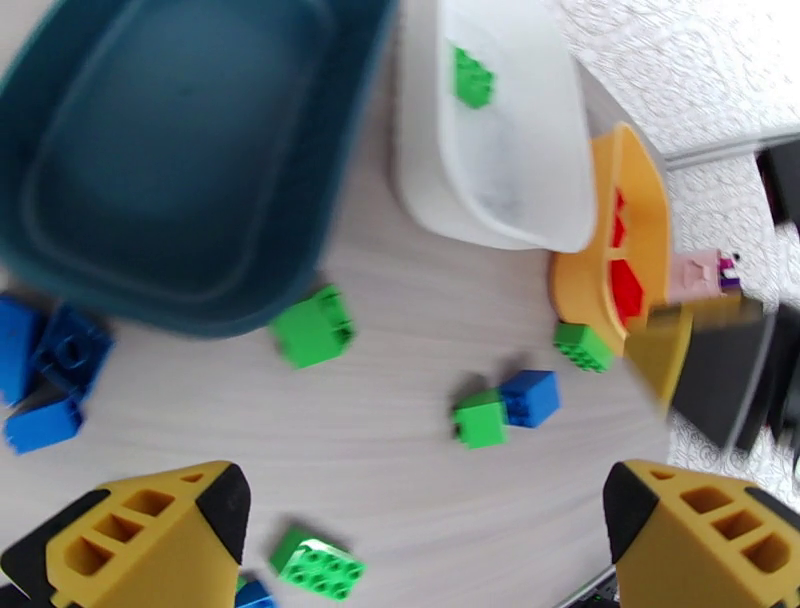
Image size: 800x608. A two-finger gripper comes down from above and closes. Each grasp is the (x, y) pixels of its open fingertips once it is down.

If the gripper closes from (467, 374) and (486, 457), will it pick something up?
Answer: Yes

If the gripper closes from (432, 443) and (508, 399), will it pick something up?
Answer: No

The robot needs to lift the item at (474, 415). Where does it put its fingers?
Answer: [[468, 461], [485, 373]]

